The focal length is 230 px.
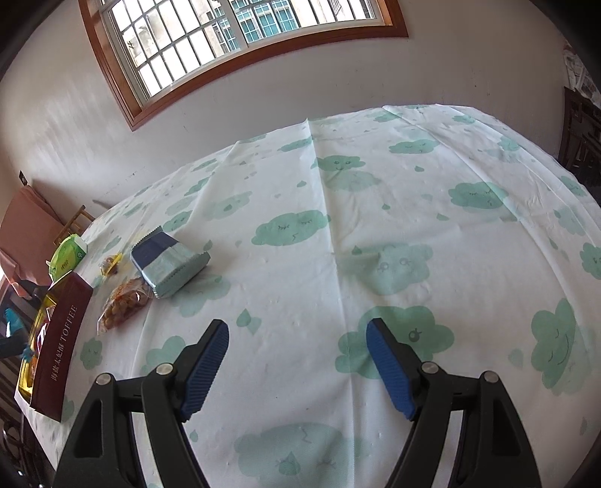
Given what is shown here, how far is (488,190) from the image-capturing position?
0.159 m

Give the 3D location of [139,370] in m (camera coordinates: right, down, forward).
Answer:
(-0.131, 0.093, 0.144)

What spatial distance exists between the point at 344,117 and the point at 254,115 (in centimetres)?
75.7

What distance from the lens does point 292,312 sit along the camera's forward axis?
0.145 metres

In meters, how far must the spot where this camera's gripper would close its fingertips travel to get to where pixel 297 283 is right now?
0.036

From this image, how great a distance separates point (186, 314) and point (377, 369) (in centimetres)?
14.9

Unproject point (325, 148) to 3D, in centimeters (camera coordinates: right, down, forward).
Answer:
(4.2, -15.6, 29.7)

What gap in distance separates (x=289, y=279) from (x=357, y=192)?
11.1cm

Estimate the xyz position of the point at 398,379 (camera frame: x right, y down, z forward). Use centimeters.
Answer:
(3.9, 4.6, 7.3)

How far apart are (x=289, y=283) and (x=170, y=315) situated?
0.110 m

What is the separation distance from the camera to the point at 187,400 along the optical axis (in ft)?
0.205

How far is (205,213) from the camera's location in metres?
0.273

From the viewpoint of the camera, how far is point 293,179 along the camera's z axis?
0.261 metres

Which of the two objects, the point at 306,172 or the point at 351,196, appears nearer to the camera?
the point at 351,196

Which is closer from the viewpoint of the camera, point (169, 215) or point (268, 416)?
point (268, 416)

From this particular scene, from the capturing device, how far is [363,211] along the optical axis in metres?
0.189

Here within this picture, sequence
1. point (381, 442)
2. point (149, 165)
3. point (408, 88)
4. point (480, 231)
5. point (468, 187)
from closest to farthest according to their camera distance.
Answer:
point (381, 442) < point (480, 231) < point (468, 187) < point (408, 88) < point (149, 165)

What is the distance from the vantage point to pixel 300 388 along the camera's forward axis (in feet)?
0.364

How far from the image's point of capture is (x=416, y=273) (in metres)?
0.135

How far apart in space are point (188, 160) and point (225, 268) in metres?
1.218

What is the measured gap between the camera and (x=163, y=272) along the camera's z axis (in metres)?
0.182

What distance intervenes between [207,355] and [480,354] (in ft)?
0.453

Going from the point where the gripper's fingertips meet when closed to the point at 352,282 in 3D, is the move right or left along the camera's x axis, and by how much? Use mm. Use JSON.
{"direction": "right", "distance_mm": 35}

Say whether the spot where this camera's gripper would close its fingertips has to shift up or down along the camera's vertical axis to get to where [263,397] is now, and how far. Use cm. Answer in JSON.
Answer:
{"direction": "down", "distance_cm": 4.1}

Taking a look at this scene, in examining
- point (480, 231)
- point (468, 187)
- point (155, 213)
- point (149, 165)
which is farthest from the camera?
point (149, 165)

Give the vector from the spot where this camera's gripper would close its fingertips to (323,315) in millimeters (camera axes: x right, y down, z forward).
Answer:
(16, -3, 8)

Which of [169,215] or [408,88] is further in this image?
[408,88]
